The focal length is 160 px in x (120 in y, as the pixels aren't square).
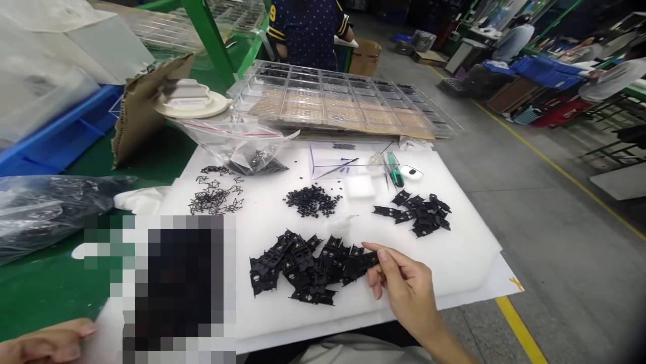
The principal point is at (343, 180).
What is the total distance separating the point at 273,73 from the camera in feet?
1.523

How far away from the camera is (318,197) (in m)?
0.300

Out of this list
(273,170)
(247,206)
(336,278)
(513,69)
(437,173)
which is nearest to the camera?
(336,278)

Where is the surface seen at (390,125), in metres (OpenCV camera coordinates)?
(0.113, -0.177, 0.392)

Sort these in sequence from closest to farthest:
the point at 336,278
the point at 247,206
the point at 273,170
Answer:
the point at 336,278 < the point at 247,206 < the point at 273,170

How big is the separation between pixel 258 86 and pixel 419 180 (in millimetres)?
498

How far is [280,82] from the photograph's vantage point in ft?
1.466

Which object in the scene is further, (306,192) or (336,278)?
(306,192)

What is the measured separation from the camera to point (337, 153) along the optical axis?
0.387 meters

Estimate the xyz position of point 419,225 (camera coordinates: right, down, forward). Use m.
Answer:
(0.138, 0.108, 0.295)

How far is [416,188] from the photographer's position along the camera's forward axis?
35.5cm

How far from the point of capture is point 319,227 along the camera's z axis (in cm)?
27.0

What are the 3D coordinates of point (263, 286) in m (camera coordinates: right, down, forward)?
(-0.100, 0.174, 0.203)

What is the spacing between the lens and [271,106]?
349 millimetres

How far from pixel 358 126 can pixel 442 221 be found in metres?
0.309

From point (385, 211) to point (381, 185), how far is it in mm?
73

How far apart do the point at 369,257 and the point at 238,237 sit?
0.194m

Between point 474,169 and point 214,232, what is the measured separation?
196.0cm

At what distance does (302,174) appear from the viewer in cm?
32.7

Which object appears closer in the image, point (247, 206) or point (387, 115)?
point (247, 206)

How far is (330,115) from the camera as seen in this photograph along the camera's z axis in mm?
365

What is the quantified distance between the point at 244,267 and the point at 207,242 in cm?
7.0

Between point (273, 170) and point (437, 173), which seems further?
point (437, 173)
